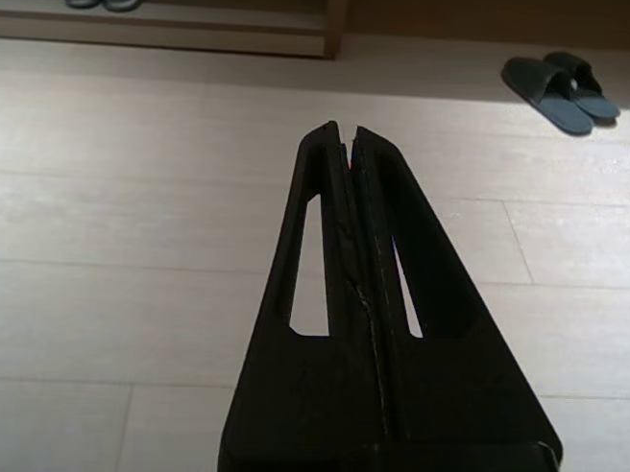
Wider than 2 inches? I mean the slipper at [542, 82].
Yes.
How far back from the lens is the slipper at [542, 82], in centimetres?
138.0 centimetres.
